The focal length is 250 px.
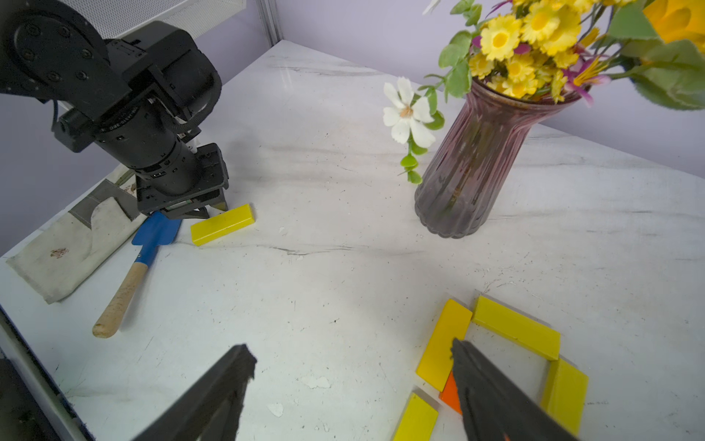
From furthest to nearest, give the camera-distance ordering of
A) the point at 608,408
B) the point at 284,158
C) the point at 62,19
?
the point at 284,158
the point at 608,408
the point at 62,19

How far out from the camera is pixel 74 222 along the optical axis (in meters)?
0.410

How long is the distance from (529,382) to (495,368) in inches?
11.06

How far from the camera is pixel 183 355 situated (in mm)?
303

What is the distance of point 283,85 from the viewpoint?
0.580m

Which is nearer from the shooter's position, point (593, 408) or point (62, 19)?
point (62, 19)

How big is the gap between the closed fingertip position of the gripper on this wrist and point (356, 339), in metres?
0.226

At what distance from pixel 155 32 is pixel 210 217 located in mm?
232

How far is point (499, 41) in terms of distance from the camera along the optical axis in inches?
6.25

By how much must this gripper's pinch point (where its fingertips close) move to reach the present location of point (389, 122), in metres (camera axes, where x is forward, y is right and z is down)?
(0.093, 0.030, -0.118)

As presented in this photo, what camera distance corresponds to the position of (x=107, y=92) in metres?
0.197

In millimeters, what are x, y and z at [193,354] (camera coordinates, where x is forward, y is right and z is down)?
(303, -190, 157)

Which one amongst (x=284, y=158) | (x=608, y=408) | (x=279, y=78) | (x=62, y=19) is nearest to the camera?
(x=62, y=19)

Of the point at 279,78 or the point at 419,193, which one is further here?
the point at 279,78

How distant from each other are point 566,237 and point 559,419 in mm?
226

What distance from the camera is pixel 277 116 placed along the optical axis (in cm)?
52.5

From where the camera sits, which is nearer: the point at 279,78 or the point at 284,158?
the point at 284,158

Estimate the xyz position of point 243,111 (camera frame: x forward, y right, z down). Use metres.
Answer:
(0.538, -0.229, -0.214)

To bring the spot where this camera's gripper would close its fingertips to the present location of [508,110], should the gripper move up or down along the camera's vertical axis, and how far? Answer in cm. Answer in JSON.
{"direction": "up", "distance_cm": 13.3}

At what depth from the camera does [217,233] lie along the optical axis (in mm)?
382

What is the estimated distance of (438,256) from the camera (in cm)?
35.6

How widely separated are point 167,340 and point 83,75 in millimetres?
278

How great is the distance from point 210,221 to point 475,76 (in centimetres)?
39.1

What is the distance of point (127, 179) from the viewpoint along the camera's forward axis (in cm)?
45.0

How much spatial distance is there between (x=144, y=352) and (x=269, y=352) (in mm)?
159

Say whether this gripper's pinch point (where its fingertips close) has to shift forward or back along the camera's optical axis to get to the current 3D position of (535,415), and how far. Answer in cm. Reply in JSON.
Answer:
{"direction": "back", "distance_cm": 3.4}

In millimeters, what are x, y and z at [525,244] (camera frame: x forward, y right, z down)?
(360, 258, 38)
